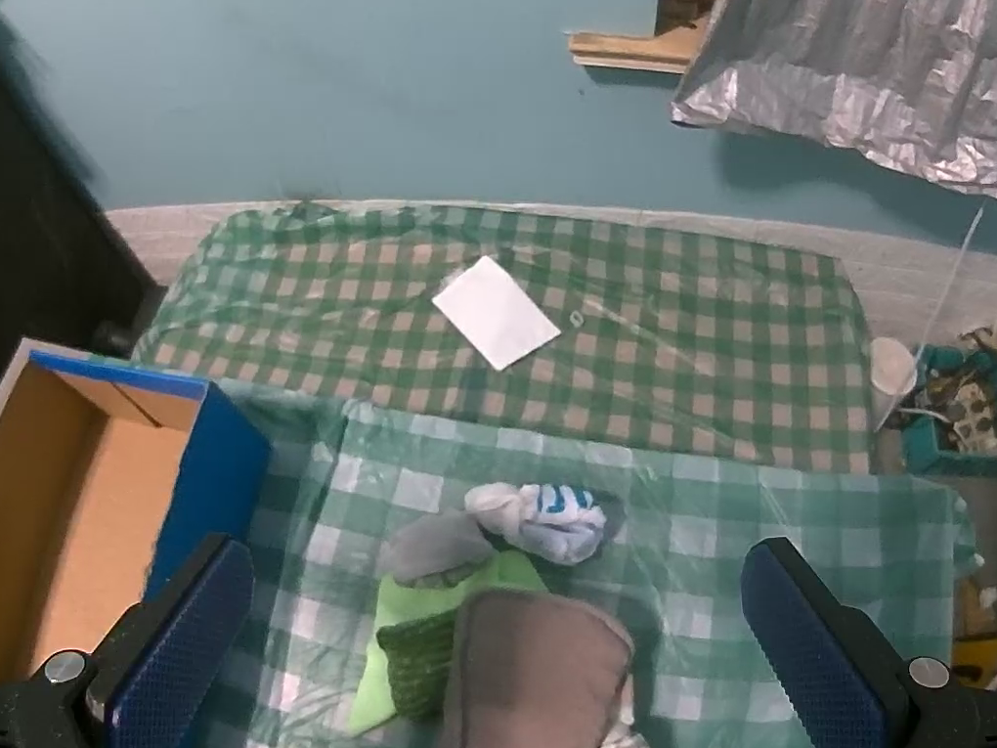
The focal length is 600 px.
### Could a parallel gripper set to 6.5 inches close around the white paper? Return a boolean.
true

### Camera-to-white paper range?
36.6 inches or so.

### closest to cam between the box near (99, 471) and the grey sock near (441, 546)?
the grey sock

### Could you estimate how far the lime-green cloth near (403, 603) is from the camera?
Roughly 15.9 inches from the viewpoint.

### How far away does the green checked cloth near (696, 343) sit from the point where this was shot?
Depth: 34.7 inches.

